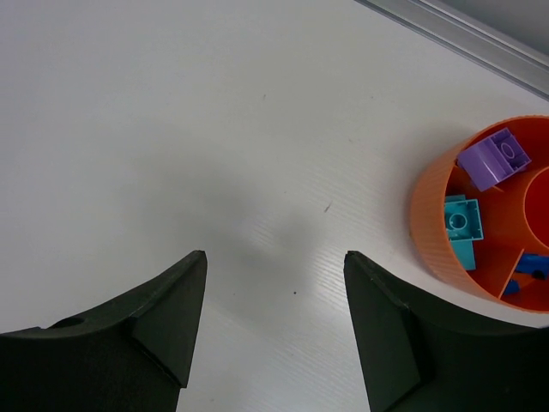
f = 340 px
To bring the tool in line with the lego at column 496, row 158, nudge it right.
